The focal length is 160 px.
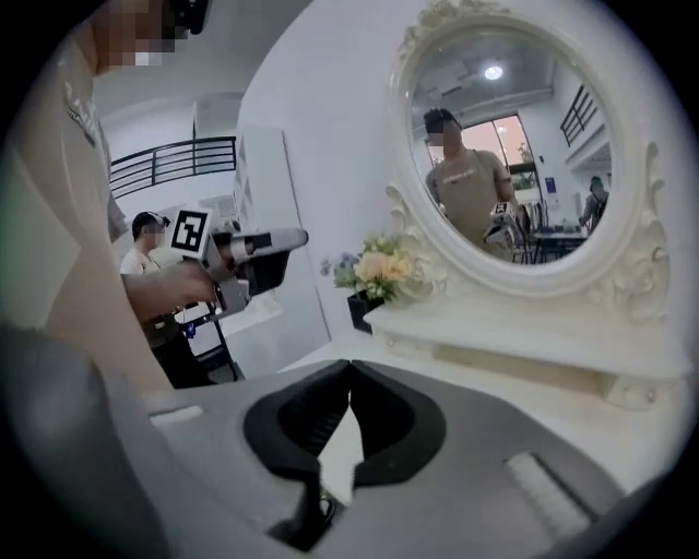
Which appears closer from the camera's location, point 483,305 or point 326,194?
point 483,305

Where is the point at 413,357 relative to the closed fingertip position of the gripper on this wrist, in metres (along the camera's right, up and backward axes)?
(0.159, -0.144, -0.259)

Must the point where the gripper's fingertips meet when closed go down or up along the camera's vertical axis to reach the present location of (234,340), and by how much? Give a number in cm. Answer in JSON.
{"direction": "down", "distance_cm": 29.4}

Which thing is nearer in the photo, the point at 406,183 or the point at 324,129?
the point at 406,183

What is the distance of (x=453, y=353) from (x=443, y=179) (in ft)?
1.34

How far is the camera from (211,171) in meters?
2.23

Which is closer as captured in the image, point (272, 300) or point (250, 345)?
point (250, 345)

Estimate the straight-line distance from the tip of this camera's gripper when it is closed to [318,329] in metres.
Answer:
1.05

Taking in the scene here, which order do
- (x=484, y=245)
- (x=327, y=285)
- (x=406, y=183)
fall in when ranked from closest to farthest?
1. (x=484, y=245)
2. (x=406, y=183)
3. (x=327, y=285)

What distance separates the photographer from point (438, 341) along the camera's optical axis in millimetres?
297

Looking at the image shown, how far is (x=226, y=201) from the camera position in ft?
8.16

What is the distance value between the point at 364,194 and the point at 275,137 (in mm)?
874

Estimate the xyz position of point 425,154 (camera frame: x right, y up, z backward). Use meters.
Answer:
(0.186, 0.305, -0.338)

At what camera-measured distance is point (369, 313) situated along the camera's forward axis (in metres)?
0.47

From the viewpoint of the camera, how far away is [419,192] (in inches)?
13.91

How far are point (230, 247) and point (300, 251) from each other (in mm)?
836

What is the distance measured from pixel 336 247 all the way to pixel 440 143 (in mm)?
554

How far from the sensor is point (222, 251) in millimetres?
173

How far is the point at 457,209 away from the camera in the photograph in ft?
1.10

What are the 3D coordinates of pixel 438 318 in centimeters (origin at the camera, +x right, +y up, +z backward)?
(20.7, -9.8, -35.9)

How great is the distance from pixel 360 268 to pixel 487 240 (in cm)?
31.2

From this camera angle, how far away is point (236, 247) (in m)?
0.18

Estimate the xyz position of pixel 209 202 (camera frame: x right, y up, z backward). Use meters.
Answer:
(-2.496, 1.311, -2.257)

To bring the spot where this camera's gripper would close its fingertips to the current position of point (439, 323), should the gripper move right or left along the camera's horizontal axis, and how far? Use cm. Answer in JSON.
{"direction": "right", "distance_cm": 20.6}

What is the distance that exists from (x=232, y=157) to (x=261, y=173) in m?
2.92

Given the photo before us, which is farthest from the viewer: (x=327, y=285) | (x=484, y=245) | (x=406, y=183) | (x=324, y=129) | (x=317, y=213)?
(x=327, y=285)

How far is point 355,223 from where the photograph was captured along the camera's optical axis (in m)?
0.60
